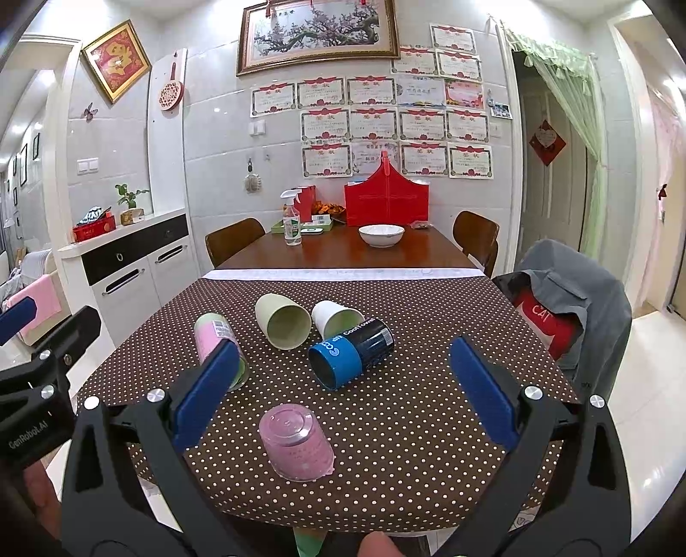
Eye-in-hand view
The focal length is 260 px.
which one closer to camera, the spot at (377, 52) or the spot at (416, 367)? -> spot at (416, 367)
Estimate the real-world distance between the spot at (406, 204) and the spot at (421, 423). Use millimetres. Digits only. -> 1134
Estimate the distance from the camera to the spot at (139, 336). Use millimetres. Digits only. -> 436
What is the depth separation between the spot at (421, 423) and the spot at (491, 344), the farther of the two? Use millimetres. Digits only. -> 120
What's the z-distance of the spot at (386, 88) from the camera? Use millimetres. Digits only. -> 1235
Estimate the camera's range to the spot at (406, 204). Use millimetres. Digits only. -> 1270
